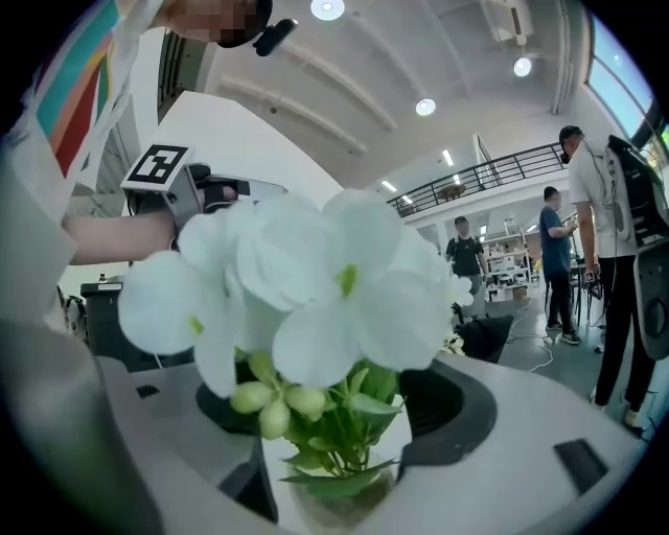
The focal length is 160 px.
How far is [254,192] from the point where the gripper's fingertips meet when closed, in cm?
17.5

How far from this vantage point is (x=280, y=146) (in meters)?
1.795

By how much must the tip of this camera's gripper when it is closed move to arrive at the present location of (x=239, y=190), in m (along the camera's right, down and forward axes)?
(-0.100, -0.140, 0.043)

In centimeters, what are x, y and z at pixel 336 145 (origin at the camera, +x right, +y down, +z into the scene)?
(-0.7, -438.5, 479.0)

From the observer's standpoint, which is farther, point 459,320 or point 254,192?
point 459,320

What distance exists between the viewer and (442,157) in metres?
3.858

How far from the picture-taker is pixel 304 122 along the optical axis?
3813 millimetres

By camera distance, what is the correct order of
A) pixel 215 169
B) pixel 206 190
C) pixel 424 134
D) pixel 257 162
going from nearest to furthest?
pixel 206 190, pixel 215 169, pixel 257 162, pixel 424 134

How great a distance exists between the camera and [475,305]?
1132 mm

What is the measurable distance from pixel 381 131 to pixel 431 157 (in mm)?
1917

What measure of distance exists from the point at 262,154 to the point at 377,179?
4.685 meters

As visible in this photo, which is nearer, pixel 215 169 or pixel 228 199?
pixel 228 199

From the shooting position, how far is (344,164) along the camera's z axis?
5650mm

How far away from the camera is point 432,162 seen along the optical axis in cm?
414.4

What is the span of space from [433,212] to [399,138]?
2767mm

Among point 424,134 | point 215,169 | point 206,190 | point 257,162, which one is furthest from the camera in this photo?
point 424,134

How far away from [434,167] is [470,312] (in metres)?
5.255

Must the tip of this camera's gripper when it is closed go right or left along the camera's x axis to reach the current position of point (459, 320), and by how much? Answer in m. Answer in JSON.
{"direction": "right", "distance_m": 1.142}

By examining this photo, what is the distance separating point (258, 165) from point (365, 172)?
16.297ft

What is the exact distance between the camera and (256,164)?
4.843 feet

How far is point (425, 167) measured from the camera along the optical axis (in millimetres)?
4350

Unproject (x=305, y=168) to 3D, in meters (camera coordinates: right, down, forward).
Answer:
(-0.440, -1.450, 2.041)

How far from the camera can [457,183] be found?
3.648 metres

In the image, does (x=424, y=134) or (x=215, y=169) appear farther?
(x=424, y=134)

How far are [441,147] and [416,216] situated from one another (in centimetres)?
228.3

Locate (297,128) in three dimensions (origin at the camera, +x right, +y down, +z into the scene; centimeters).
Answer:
(-122.5, -445.6, 394.1)
